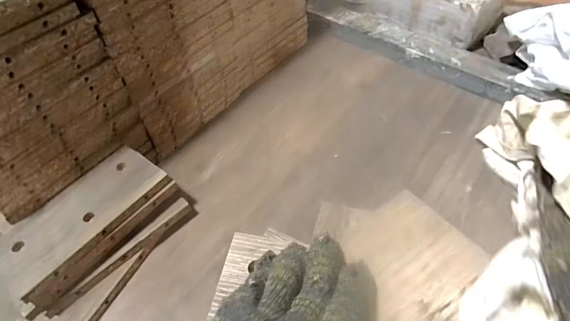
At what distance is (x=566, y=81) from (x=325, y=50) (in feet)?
1.30

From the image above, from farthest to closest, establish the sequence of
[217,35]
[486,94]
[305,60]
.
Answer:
[305,60], [486,94], [217,35]

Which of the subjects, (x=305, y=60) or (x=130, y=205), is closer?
(x=130, y=205)

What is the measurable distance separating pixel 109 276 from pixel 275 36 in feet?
1.64

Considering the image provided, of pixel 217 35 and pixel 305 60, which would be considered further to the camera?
pixel 305 60

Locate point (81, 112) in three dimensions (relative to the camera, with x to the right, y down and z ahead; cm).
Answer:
(-25.2, -6.0, 44.6)

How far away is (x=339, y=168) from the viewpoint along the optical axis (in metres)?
0.57

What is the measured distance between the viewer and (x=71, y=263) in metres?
0.41

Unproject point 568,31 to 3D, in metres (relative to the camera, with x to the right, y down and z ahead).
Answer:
(0.379, -0.174, 0.526)

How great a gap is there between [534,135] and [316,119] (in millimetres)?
440

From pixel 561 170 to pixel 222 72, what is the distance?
51.0cm

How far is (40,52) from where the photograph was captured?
0.37 metres

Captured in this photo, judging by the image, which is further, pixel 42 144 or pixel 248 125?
pixel 248 125

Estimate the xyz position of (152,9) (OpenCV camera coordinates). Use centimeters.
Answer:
(-17.0, -19.3, 46.4)

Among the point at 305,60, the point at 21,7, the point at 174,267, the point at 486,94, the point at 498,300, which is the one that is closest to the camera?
the point at 498,300

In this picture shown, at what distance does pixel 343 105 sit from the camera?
2.144 ft

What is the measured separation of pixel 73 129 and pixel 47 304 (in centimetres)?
20.6

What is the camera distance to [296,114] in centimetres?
65.5

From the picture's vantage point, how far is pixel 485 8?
2.150ft

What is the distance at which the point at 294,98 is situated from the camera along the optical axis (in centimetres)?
68.3

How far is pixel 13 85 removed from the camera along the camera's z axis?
1.217 feet

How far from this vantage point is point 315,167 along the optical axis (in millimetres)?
573

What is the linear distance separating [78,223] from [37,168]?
82 millimetres
